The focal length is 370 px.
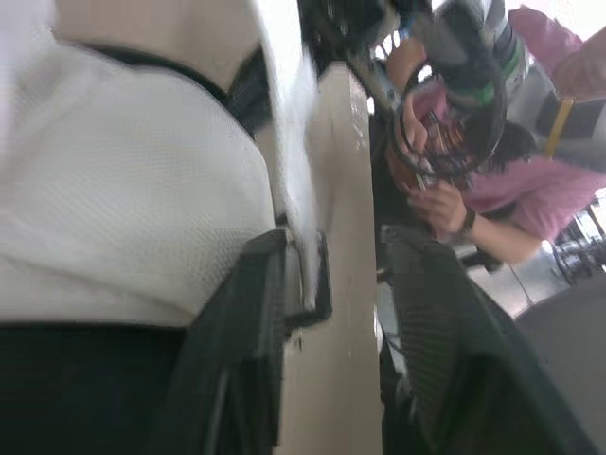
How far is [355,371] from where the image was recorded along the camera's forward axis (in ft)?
0.815

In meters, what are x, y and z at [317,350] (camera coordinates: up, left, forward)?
(-0.077, -0.008, 0.231)

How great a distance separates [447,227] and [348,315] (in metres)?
0.630

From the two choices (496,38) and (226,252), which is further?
(496,38)

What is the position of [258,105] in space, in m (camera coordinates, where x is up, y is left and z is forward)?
(0.061, 0.024, 0.191)

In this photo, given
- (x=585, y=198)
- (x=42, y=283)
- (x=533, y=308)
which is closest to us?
(x=42, y=283)

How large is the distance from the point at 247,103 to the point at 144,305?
13.6 cm

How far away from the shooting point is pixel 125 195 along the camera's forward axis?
0.089m

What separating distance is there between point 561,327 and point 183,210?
1.019ft

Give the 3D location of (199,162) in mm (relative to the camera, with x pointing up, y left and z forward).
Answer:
(18, 30, 107)

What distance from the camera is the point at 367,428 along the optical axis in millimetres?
233

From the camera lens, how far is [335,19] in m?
0.188

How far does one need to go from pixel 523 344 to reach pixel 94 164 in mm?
101

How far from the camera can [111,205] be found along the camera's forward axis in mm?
87

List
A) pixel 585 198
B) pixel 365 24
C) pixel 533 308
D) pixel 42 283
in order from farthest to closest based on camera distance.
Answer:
1. pixel 585 198
2. pixel 533 308
3. pixel 365 24
4. pixel 42 283

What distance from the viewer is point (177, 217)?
0.274 feet

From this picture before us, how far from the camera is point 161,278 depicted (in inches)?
3.09

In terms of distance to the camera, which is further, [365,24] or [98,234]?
[365,24]

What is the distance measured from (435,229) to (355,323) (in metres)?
0.648

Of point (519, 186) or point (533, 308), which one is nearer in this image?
point (533, 308)

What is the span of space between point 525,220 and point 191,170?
0.956m

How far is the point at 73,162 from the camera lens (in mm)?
91

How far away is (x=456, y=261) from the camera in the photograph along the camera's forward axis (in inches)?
2.92
